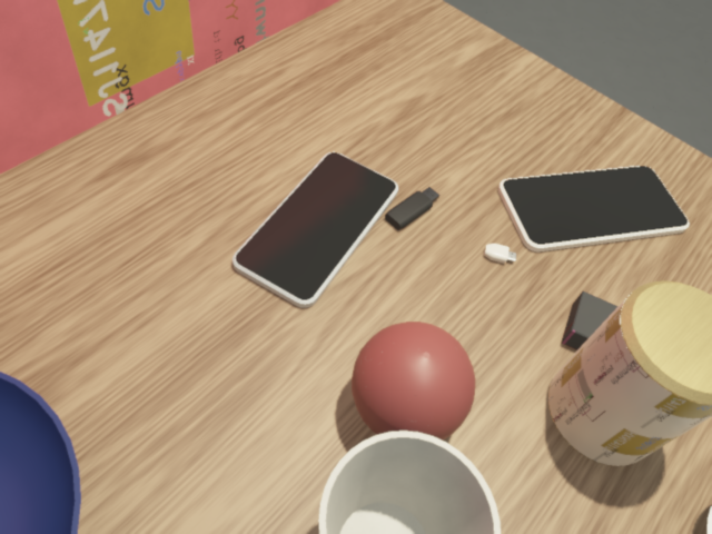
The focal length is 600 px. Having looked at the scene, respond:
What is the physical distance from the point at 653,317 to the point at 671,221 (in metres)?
0.226

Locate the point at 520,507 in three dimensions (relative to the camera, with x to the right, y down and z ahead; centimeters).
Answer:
(9.9, 14.6, 36.3)

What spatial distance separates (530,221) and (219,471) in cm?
30.3

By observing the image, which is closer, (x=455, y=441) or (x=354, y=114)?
(x=455, y=441)

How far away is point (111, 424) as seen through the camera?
0.362 m

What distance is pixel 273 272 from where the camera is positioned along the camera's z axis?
42.9 cm

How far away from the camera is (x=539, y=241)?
0.477 metres

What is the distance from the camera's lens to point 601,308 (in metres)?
0.432

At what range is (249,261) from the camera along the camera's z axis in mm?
431

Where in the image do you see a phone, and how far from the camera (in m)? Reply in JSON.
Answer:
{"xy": [315, 229], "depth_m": 0.456}

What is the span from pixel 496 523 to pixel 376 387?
0.092m

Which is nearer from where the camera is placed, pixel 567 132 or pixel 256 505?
pixel 256 505

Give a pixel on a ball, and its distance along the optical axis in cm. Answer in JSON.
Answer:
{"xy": [413, 381], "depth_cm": 32.5}

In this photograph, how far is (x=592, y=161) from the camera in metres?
0.552

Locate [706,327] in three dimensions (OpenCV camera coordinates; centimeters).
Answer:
(18.8, 3.2, 32.1)

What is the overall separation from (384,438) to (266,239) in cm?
19.9

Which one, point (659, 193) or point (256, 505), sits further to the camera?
point (659, 193)

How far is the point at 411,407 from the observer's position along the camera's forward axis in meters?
0.325

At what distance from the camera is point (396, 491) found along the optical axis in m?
0.340

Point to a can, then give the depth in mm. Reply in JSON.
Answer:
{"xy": [639, 376], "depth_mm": 311}
